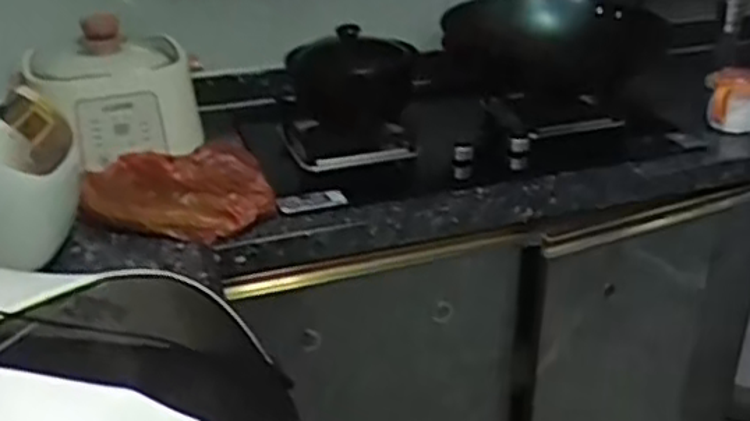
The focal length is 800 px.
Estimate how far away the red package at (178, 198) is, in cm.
112.9
